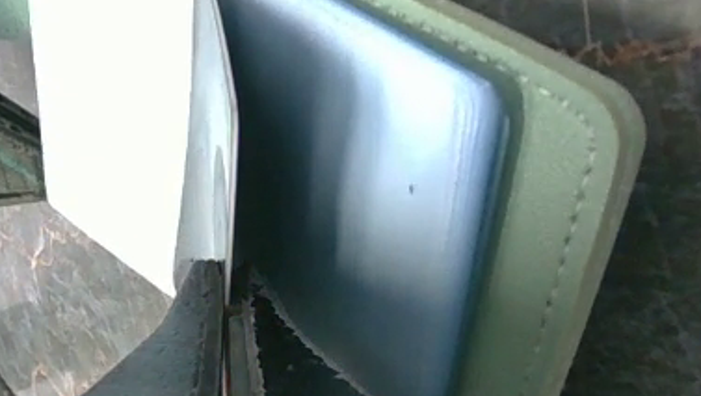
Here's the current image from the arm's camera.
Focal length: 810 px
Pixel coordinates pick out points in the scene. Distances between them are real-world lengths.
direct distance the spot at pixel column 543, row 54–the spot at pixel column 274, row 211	5.8 centimetres
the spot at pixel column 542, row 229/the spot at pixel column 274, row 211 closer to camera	the spot at pixel column 542, row 229
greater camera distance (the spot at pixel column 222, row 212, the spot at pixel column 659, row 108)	the spot at pixel column 222, row 212
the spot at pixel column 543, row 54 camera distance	9.1 centimetres
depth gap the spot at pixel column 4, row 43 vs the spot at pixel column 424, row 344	15.9 centimetres
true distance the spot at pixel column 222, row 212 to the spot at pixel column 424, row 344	4.4 centimetres
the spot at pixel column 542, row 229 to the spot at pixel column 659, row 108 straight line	1.8 centimetres
